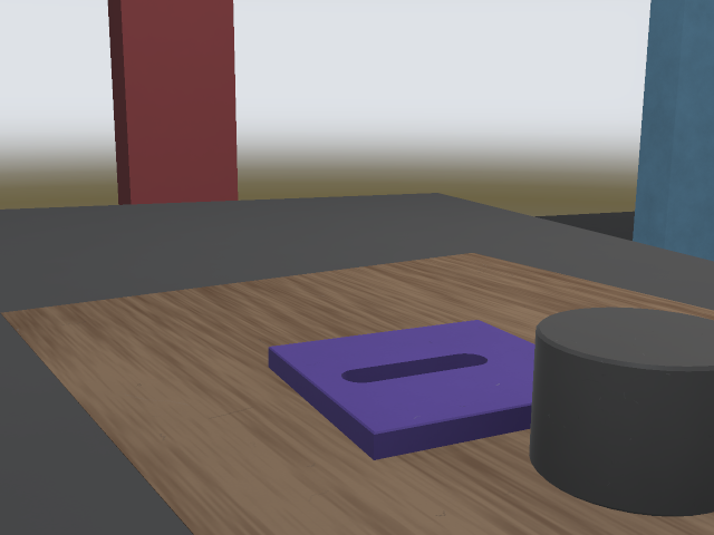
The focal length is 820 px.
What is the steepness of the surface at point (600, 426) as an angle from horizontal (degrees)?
Around 90°
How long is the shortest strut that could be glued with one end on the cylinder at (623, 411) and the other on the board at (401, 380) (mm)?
Around 5 mm
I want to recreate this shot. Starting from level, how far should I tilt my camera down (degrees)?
Around 12°
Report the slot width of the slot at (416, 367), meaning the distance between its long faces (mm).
Around 14 mm
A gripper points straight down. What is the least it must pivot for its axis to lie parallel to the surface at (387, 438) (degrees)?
Around 1°
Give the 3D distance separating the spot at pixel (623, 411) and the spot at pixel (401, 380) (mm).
Around 89 mm
